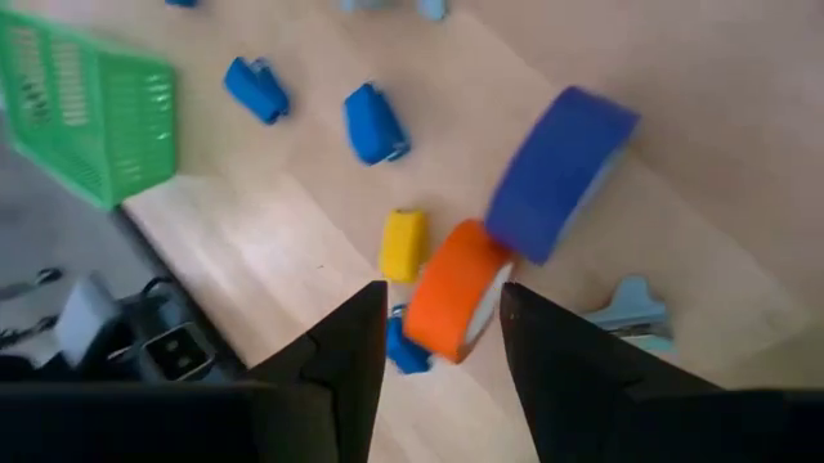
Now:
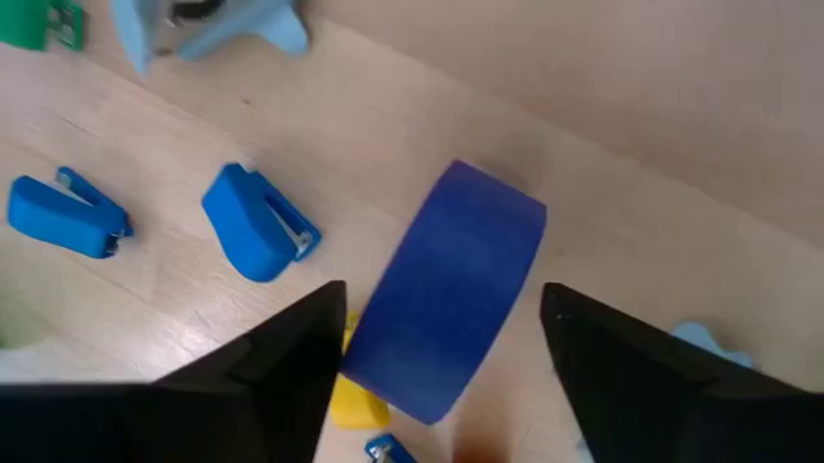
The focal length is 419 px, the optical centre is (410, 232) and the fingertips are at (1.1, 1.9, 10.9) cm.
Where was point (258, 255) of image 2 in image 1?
[369, 148]
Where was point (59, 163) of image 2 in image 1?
[259, 55]
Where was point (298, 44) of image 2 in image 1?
[436, 14]
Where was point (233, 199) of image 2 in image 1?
[364, 107]
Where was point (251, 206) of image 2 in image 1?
[375, 115]
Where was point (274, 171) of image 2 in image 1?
[396, 95]
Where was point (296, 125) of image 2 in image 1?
[419, 68]
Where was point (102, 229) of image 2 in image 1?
[275, 105]
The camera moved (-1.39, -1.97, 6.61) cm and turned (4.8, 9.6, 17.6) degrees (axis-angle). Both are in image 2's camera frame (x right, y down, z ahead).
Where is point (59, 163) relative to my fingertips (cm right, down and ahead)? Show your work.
In image 1: (259, 55)
Lens distortion: small
With the camera's turn undone = (259, 55) rotated by (-4.8, -9.6, -17.6) degrees = (135, 148)
Shift in x = 135 - 59 = 76 px
Pixels from centre = 135 - 410 = -275 px
Depth = (focal length · move right - pixels from centre · move ahead) / shift = (419 · (-1.39) - (-275) · 6.61) / 76 = (-582.41 - (-1817.75)) / 76 = 1235.34 / 76 = 16.3 cm
Right of the camera = (x - centre x) · depth / focal length = (59 - 410) · 16.3 / 419 = -13.7 cm
Down from the camera = (y - centre y) · depth / focal length = (163 - 232) · 16.3 / 419 = -2.7 cm
From the fingertips = (right, down, depth) - fingertips = (-13.7, -2.7, 16.3) - (1.1, 1.9, 10.9) = (-14.8, -4.6, 5.4) cm
Between the fingers? no
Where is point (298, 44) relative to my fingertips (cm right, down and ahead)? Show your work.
In image 1: (436, 14)
Lens distortion: small
With the camera's turn undone = (436, 14) rotated by (-4.8, -9.6, -17.6) degrees = (306, 66)
Shift in y = 66 - 44 = 22 px
Pixels from centre = 66 - 232 = -166 px
Depth = (focal length · move down - pixels from centre · move ahead) / shift = (419 · (-1.97) - (-166) · 6.61) / 22 = (-825.43 - (-1097.26)) / 22 = 271.83 / 22 = 12.4 cm
Right of the camera = (x - centre x) · depth / focal length = (298 - 410) · 12.4 / 419 = -3.3 cm
Down from the camera = (y - centre y) · depth / focal length = (44 - 232) · 12.4 / 419 = -5.6 cm
From the fingertips = (right, down, depth) - fingertips = (-3.3, -5.6, 12.4) - (1.1, 1.9, 10.9) = (-4.4, -7.5, 1.5) cm
Between the fingers? no
